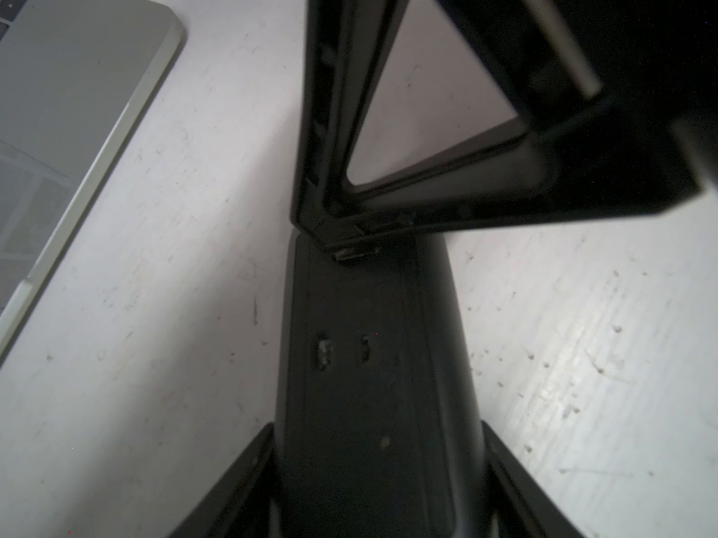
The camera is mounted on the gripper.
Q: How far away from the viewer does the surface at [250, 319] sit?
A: 11.8 cm
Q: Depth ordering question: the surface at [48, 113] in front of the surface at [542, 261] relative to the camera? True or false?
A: false
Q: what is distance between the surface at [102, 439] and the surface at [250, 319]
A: 7.1 cm
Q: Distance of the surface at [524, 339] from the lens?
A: 9.8 cm
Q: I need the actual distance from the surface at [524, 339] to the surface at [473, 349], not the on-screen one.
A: 1.7 cm
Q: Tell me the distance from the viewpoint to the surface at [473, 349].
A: 10.1 cm
